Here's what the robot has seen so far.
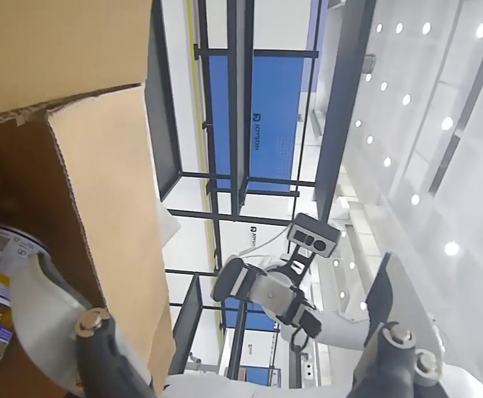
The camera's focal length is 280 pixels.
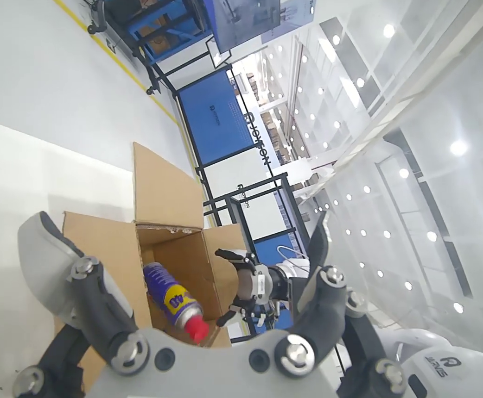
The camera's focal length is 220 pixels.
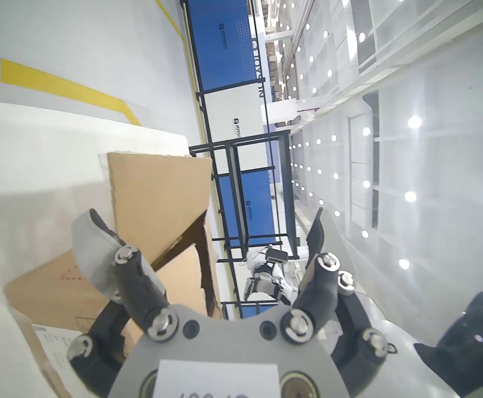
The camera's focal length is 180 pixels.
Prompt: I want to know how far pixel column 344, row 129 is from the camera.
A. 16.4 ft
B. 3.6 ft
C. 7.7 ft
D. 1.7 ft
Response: A. 16.4 ft

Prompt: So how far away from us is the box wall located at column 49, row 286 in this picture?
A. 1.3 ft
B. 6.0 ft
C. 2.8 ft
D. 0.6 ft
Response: D. 0.6 ft

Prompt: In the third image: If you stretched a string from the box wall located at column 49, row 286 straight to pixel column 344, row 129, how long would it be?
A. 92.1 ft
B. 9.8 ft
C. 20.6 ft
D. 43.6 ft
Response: C. 20.6 ft

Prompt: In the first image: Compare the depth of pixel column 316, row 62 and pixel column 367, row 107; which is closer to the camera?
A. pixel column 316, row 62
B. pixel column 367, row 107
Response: A. pixel column 316, row 62

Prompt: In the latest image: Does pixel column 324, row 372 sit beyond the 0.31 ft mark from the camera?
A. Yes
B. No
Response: B. No

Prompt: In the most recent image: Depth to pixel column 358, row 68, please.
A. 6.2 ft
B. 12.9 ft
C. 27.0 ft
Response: B. 12.9 ft

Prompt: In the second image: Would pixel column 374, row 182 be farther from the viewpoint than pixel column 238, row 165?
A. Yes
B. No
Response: A. Yes

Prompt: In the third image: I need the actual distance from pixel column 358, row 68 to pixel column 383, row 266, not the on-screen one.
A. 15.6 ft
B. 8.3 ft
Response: A. 15.6 ft

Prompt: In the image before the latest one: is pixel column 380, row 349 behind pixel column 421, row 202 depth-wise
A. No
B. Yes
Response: A. No

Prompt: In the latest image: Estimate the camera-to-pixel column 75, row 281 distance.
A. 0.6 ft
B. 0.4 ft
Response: A. 0.6 ft

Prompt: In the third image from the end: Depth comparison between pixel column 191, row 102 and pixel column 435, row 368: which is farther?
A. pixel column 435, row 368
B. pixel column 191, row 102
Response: B. pixel column 191, row 102

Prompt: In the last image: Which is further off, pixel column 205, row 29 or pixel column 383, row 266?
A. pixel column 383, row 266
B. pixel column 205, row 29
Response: A. pixel column 383, row 266

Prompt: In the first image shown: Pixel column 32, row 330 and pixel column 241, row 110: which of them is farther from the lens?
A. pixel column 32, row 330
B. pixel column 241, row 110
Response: B. pixel column 241, row 110

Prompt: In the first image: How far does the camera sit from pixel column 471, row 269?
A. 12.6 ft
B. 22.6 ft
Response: A. 12.6 ft

